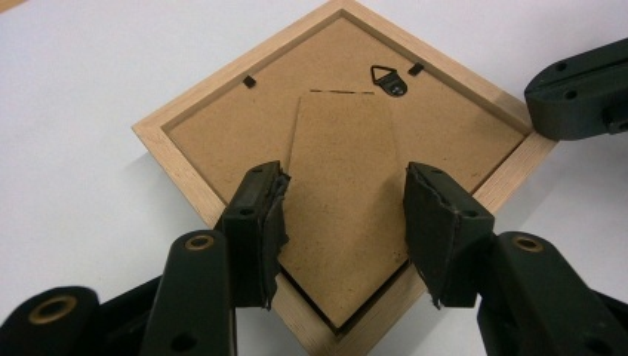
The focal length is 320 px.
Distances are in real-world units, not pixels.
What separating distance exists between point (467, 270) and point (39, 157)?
19.8 centimetres

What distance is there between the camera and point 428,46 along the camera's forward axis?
14.0cm

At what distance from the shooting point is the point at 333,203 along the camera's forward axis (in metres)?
0.10

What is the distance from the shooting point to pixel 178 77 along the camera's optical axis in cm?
18.2

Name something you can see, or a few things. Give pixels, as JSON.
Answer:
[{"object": "small metal hanger", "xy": [388, 79]}]

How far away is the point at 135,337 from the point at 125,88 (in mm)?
162

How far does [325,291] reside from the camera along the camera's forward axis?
0.286 feet

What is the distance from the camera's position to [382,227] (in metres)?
0.09

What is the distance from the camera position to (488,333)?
0.213 ft

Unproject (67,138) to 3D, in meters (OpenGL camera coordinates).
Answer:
(-0.128, 0.020, -0.167)

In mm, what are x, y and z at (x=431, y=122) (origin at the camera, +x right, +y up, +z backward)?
(47, 22, -125)

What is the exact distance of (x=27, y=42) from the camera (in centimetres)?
20.5

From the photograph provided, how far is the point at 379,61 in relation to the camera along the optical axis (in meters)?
0.14

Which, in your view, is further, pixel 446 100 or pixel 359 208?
pixel 446 100

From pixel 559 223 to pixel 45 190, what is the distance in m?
0.23

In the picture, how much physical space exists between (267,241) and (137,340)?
3.1 cm

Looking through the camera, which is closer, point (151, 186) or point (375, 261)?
point (375, 261)

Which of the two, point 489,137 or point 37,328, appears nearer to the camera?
point 37,328
